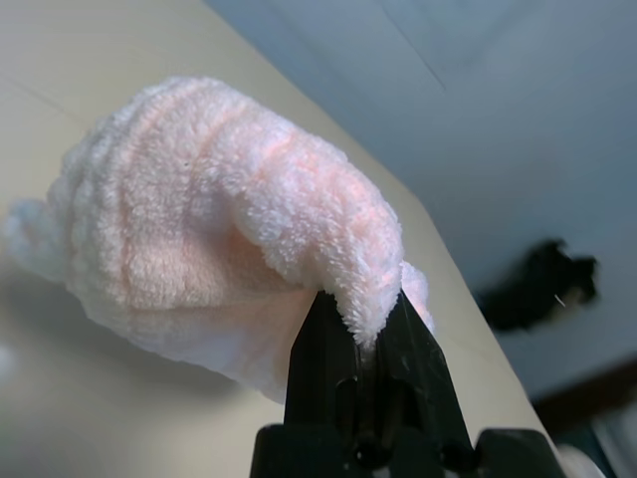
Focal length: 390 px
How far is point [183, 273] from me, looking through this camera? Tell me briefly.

10.9 centimetres or so.

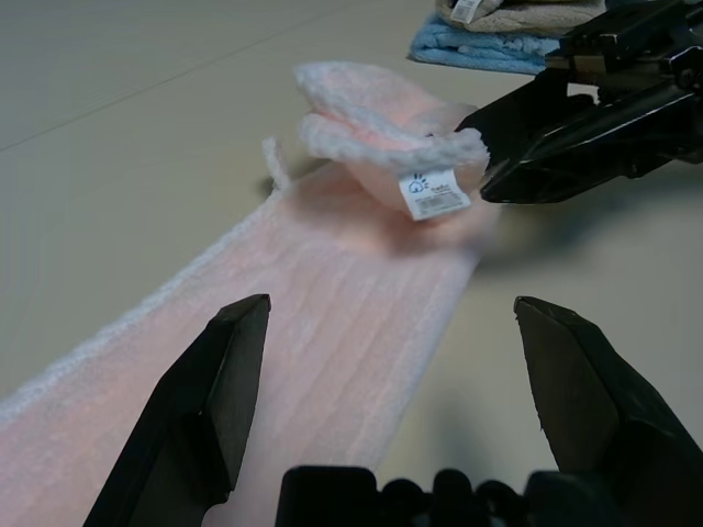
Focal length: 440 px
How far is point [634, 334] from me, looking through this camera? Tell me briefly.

20.9 centimetres or so.

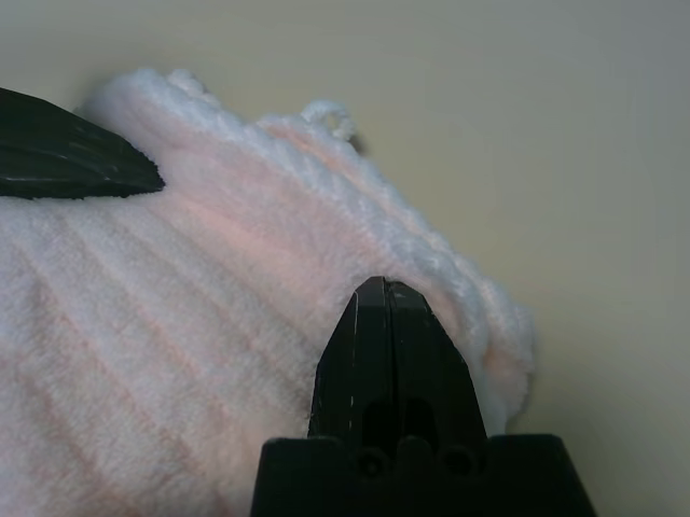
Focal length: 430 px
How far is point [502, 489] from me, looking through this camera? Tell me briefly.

7.2 centimetres or so.

